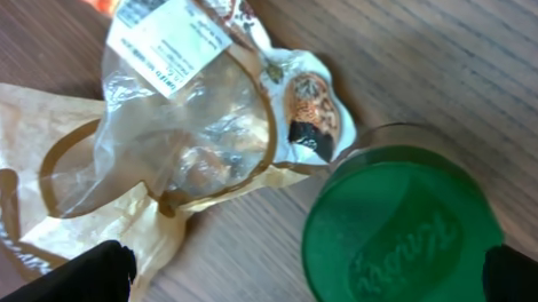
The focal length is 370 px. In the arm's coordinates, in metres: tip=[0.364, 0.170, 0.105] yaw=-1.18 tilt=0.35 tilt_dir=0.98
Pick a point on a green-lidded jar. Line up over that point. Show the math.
Green-lidded jar: at (401, 237)
Going straight down, the gripper lands at: (332, 221)
Error right in the picture ≈ 0.022 m
Error up in the picture ≈ -0.004 m
Picture right, in the arm's axes = (cos(yaw), sin(yaw)) = (cos(-1.18), sin(-1.18)) = (0.381, -0.925)
Picture up, in the arm's axes = (-sin(yaw), cos(yaw)) = (0.925, 0.381)
Move = error right × picture right + error up × picture up = 0.022 × (0.381, -0.925) + (-0.004) × (0.925, 0.381) = (0.005, -0.022) m
Goal = tip + move = (0.364, 0.170) + (0.005, -0.022) = (0.369, 0.148) m
Distance to move = √(0.005² + (-0.022)²) = 0.023 m
Lined up already (within 0.02 m)? 0.023 ≥ 0.02, so no
